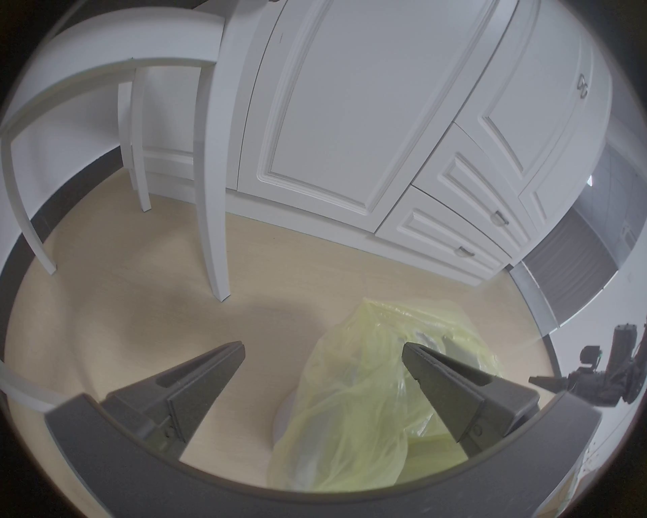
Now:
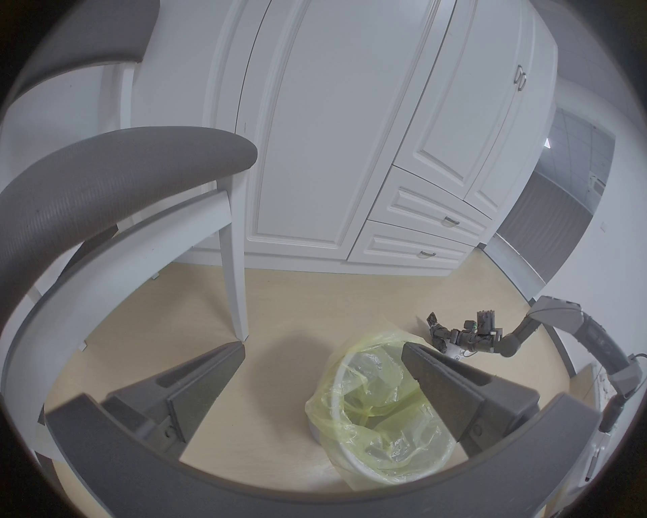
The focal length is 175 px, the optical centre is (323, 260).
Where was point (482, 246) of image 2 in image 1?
[509, 268]
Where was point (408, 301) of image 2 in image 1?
[434, 303]
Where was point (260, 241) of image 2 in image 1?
[273, 184]
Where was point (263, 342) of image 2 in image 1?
[245, 309]
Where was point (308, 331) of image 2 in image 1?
[308, 308]
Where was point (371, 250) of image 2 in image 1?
[406, 228]
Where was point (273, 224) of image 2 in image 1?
[292, 163]
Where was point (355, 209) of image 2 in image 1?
[399, 166]
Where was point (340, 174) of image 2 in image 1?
[389, 114]
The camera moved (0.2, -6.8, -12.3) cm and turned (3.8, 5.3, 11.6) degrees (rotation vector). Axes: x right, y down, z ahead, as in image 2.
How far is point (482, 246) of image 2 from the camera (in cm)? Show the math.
Same point in image 1: (509, 268)
Lens distortion: too large to triangulate
Estimated depth: about 189.4 cm
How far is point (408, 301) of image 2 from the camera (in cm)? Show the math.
Same point in image 1: (434, 303)
Lens distortion: too large to triangulate
Estimated depth: about 70.5 cm
